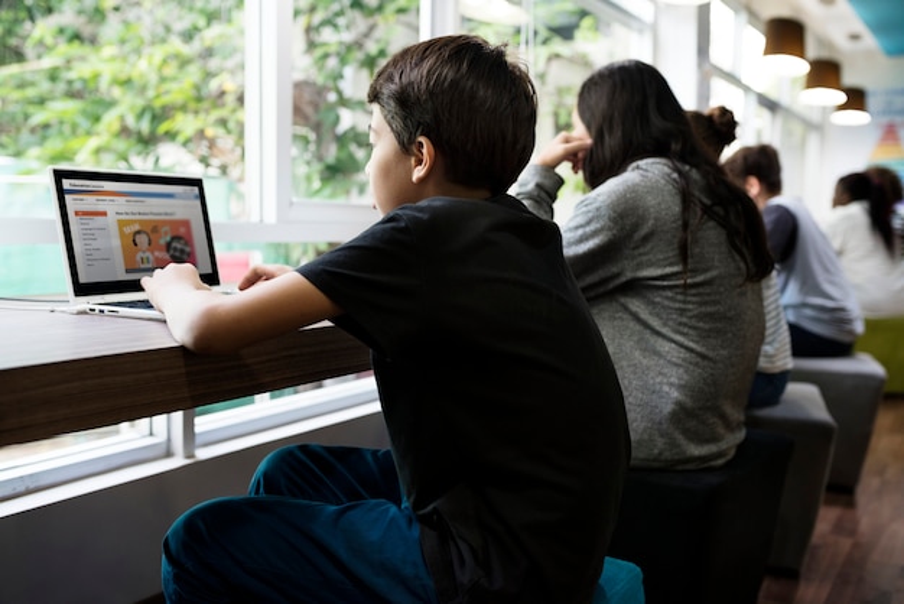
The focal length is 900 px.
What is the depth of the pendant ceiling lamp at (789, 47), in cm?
475.8
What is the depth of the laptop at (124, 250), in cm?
143.8
